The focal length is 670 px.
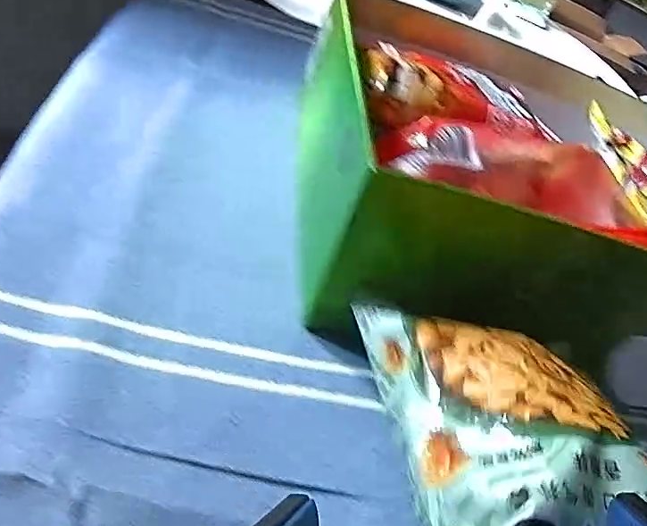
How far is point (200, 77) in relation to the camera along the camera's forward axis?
0.345 meters

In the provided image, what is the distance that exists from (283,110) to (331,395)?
0.184 m

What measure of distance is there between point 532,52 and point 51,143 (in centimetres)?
26.5

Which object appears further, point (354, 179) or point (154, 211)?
point (154, 211)

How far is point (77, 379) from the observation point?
0.183 meters

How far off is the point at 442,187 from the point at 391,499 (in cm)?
9.3

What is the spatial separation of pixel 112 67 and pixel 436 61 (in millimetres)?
166

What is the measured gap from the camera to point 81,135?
0.273 metres

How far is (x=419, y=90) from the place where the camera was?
28.6 centimetres

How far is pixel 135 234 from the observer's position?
23.8 centimetres

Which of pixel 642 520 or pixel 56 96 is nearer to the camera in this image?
pixel 642 520

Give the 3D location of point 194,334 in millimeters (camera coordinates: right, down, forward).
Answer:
(-42, 22, 212)

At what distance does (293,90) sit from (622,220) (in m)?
0.203

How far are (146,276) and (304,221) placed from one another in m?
0.069

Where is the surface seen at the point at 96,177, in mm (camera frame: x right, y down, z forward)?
(-91, -35, 256)

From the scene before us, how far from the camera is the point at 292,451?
18.9cm

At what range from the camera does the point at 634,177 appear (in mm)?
254

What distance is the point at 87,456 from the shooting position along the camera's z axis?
166mm

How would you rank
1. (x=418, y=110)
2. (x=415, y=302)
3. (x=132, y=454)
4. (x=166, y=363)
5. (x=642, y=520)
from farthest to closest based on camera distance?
(x=418, y=110) → (x=415, y=302) → (x=166, y=363) → (x=132, y=454) → (x=642, y=520)

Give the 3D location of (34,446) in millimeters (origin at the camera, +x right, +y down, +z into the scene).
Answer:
(-79, 45, 162)

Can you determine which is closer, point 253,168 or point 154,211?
point 154,211

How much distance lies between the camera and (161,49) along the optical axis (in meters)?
0.359

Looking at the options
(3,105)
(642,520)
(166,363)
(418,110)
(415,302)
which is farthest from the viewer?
(3,105)
